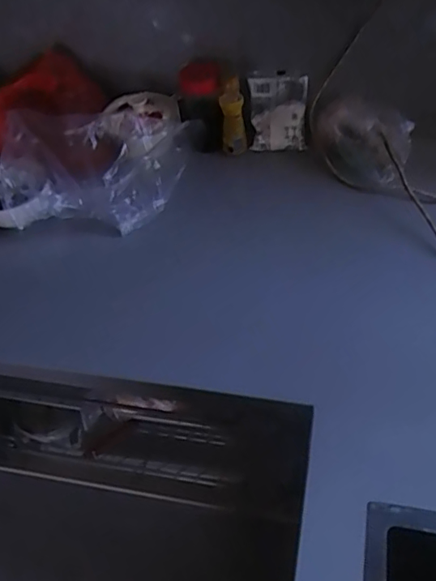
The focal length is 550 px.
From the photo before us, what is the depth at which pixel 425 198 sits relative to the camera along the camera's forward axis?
0.900 metres

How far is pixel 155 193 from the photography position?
35.87 inches

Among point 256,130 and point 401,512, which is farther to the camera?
point 256,130

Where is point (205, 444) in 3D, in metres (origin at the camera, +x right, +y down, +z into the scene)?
(-0.028, 0.351, 1.255)

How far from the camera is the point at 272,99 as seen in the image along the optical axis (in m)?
0.995

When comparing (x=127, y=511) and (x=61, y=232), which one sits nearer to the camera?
(x=61, y=232)

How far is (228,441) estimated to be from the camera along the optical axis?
123.5 cm

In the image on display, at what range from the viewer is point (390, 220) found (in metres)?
0.904

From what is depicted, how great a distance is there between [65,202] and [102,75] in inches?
13.54

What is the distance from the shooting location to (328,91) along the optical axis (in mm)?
954

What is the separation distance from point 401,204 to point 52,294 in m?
0.595

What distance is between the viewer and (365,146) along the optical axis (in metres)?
0.926

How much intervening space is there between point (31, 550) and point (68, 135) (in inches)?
39.92

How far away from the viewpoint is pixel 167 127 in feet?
3.215

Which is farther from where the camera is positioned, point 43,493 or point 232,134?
point 43,493

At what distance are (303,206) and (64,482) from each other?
912mm

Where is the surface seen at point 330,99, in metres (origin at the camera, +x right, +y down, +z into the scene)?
(0.199, -0.339, 0.954)

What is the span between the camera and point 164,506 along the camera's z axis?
132.1 centimetres

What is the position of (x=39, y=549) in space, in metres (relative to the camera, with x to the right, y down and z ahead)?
(-0.436, 0.633, 1.365)

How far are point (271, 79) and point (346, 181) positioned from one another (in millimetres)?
237

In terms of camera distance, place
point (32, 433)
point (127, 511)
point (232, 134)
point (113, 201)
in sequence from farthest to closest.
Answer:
1. point (127, 511)
2. point (32, 433)
3. point (232, 134)
4. point (113, 201)

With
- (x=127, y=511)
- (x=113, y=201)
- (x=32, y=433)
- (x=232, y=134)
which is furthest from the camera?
(x=127, y=511)

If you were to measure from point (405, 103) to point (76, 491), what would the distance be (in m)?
1.142
